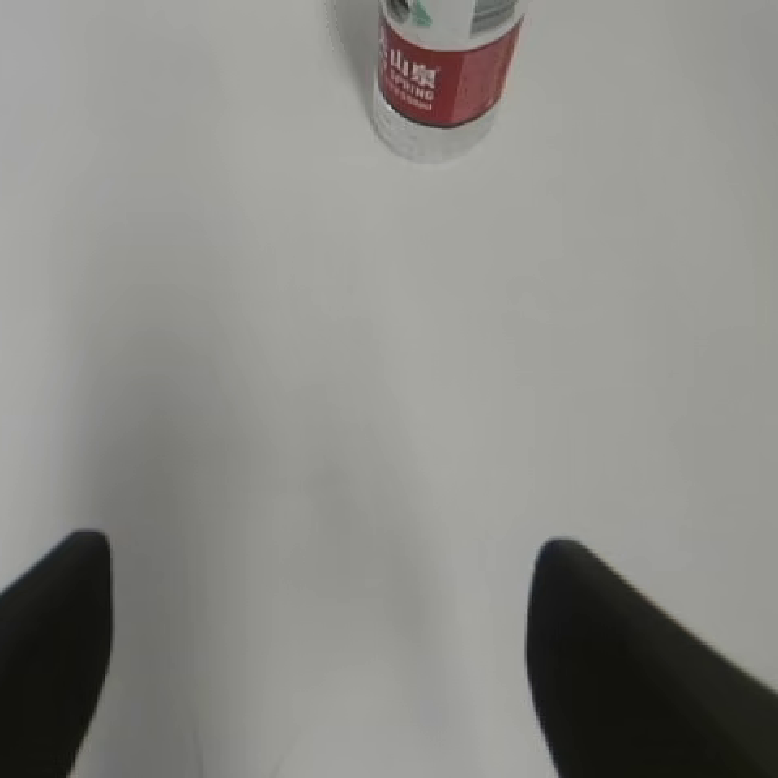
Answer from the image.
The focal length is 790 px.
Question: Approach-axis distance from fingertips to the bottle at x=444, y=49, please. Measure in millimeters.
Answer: Around 253 mm to go.

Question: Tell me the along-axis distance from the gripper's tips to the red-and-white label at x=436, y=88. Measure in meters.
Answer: Estimated 0.272 m.

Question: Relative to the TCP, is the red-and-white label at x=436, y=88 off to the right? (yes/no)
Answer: yes

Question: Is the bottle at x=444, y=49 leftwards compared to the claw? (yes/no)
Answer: no

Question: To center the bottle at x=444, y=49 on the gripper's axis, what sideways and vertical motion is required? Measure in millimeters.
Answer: Move the gripper 50 mm right and 78 mm up.

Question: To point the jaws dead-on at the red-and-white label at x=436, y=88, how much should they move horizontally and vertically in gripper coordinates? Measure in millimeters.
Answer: Shift 50 mm right and 62 mm up.

